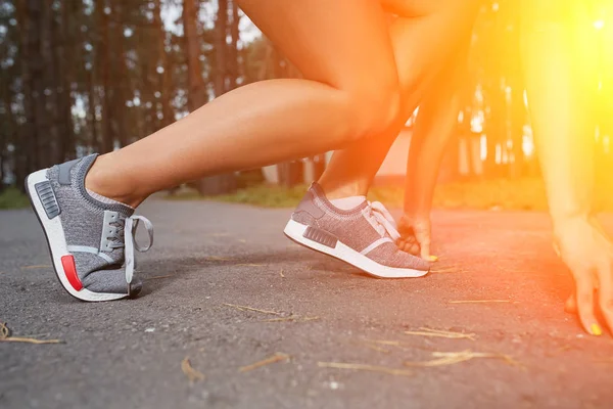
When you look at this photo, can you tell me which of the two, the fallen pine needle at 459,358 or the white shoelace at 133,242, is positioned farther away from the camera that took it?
The white shoelace

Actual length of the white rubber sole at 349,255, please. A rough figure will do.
25 cm

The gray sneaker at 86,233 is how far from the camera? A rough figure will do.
145 cm

